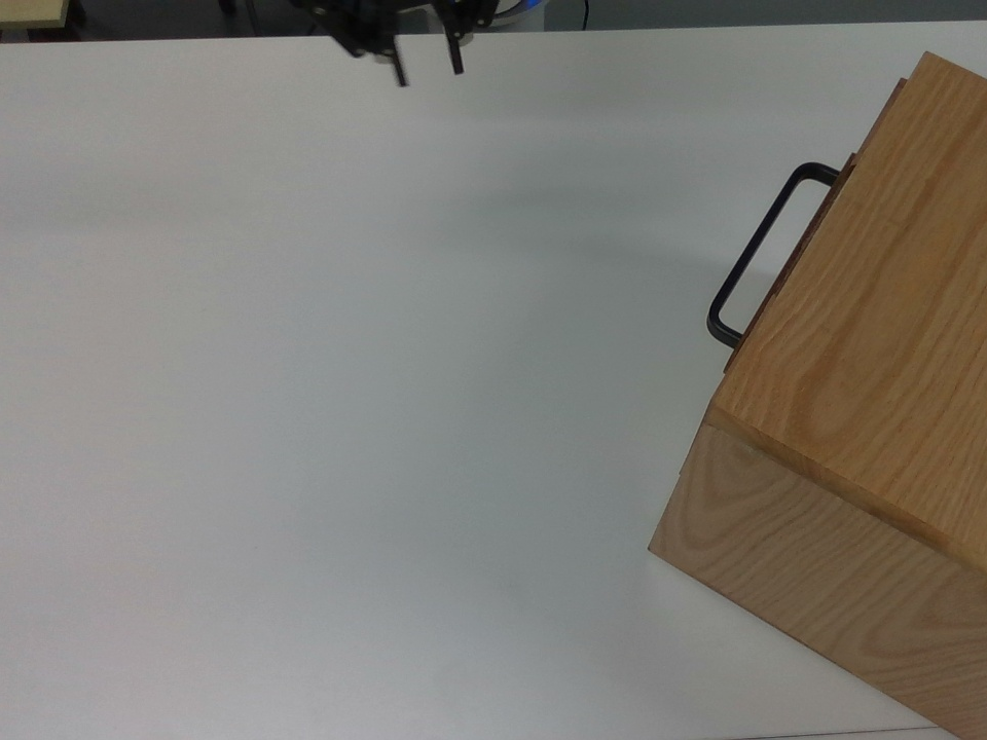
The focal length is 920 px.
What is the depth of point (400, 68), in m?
0.660
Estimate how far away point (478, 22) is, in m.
0.637
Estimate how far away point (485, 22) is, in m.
0.639
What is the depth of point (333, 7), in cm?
59.7
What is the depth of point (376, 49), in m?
0.643
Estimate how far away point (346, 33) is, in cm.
61.4
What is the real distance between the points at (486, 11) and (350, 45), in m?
0.096
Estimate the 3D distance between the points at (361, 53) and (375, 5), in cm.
4.3
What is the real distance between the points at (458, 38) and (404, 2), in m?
0.053
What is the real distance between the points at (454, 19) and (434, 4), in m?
0.026
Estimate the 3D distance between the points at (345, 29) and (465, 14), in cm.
8.4
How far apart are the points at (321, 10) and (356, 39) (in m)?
0.036
